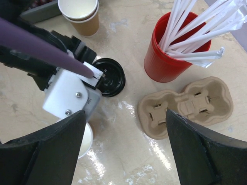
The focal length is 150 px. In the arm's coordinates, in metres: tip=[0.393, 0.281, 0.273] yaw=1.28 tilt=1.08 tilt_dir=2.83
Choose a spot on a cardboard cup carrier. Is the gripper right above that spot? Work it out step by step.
Cardboard cup carrier: at (185, 104)
Where the gripper would land: (123, 121)
Gap right in the picture ≈ 0.139 m
Gap up in the picture ≈ 0.034 m
Picture right, in the arm's axes = (cos(yaw), sin(yaw)) = (cos(1.28), sin(1.28)) = (0.287, 0.958)
Picture up, in the arm's axes = (-sin(yaw), cos(yaw)) = (-0.958, 0.287)
Move = gap right × picture right + gap up × picture up = 0.139 × (0.287, 0.958) + 0.034 × (-0.958, 0.287) = (0.007, 0.143) m
New position = tip + move = (0.393, 0.281) + (0.007, 0.143) = (0.400, 0.424) m
Distance to move = √(0.007² + 0.143²) = 0.143 m
Lined up (within 0.02 m)? 0.143 ≥ 0.02, so no
